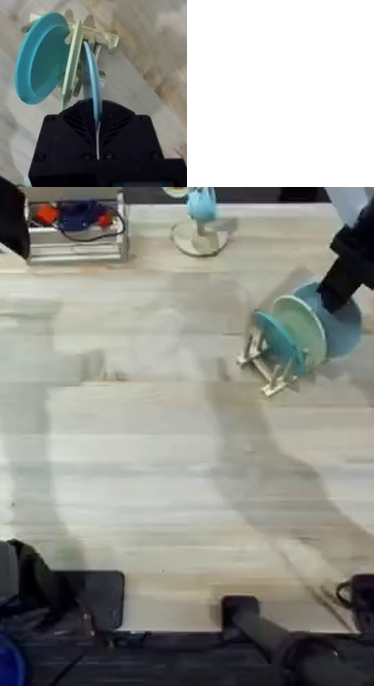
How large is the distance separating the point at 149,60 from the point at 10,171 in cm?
37.6

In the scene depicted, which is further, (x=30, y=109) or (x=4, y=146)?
(x=4, y=146)

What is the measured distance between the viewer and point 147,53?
0.29 meters

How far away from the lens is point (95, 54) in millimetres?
286

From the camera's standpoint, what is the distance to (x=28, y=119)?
0.36 meters

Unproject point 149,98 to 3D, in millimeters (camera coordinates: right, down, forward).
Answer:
(97, 8, 328)

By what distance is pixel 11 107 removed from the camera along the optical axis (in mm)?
346

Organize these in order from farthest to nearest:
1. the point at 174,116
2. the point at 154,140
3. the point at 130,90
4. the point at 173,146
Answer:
the point at 173,146 → the point at 174,116 → the point at 130,90 → the point at 154,140

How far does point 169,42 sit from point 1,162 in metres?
0.41

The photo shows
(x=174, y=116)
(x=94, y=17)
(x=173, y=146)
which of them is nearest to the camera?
(x=94, y=17)

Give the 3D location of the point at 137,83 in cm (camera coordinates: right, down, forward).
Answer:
(7.4, -1.7, 31.5)

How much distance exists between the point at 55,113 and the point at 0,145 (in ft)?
0.47

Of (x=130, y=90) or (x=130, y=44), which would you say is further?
(x=130, y=90)

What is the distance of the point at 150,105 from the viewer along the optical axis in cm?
33.5

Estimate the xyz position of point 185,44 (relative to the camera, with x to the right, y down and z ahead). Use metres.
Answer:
(0.138, -0.073, 0.282)

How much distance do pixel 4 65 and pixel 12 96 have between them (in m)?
0.06

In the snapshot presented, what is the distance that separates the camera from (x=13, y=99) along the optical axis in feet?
1.11

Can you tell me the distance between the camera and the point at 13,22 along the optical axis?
276 mm

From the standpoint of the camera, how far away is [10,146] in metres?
0.39

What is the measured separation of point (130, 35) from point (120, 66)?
0.165 ft

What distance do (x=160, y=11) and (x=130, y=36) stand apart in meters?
0.05

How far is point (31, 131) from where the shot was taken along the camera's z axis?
0.37 metres

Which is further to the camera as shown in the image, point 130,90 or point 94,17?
point 130,90
